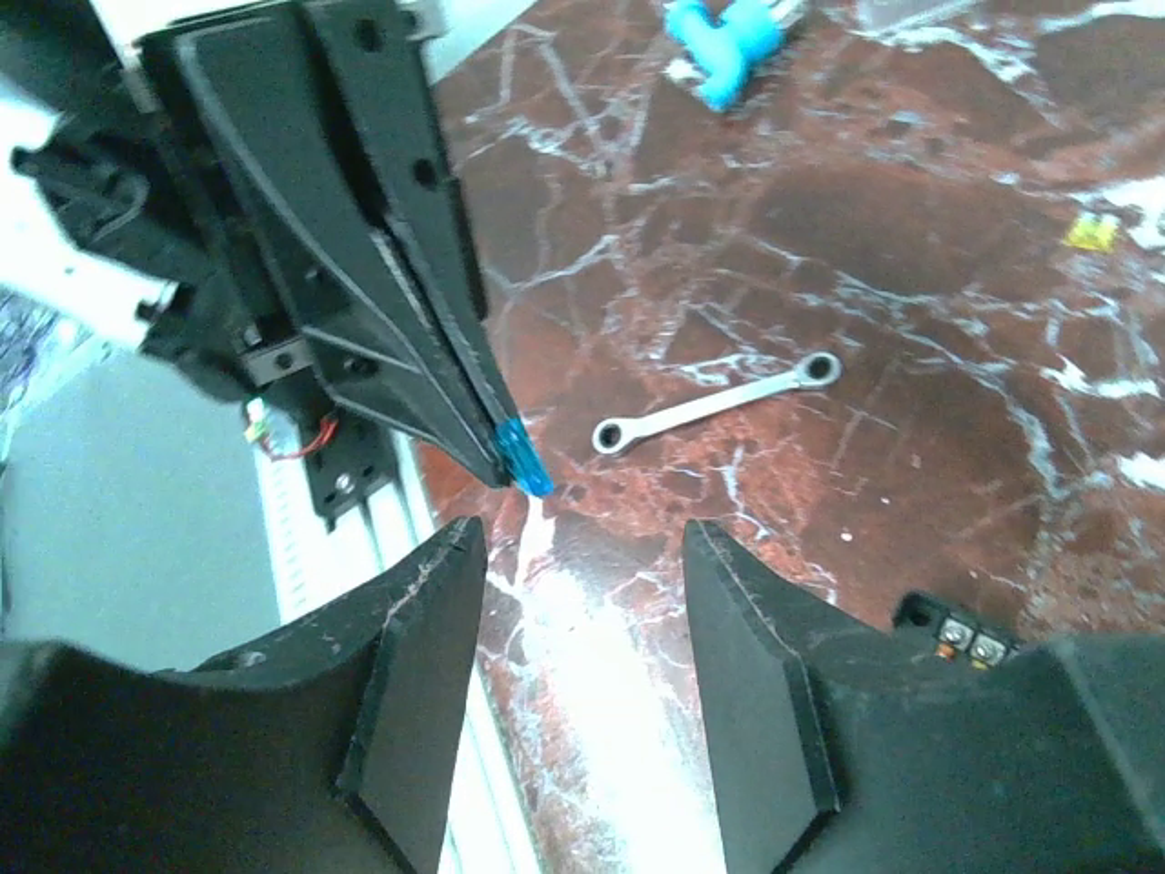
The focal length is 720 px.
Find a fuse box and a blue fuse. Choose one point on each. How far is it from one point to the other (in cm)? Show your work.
Fuse box: at (965, 638), depth: about 28.6 cm
Blue fuse: at (523, 456), depth: about 17.0 cm
Gap in the image plane: about 18.4 cm
Depth gap = 28.6 - 17.0 = 11.6 cm
Straight-line distance = sqrt(gap in the image plane^2 + depth gap^2) = sqrt(18.4^2 + 11.6^2) = 21.8 cm
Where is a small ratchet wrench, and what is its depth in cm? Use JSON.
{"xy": [714, 406], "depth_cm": 38.6}
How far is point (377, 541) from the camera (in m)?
0.462
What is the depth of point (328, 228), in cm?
17.1
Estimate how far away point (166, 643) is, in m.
0.521
